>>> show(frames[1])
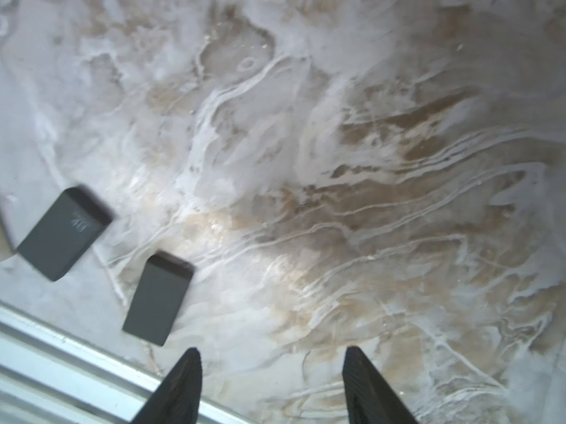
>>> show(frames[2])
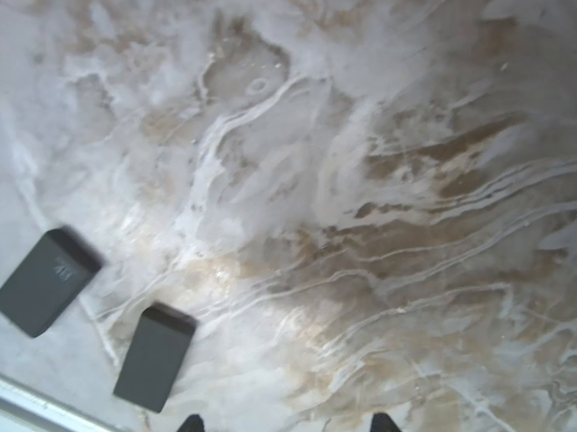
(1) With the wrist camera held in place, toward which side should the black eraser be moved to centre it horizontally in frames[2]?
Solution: right
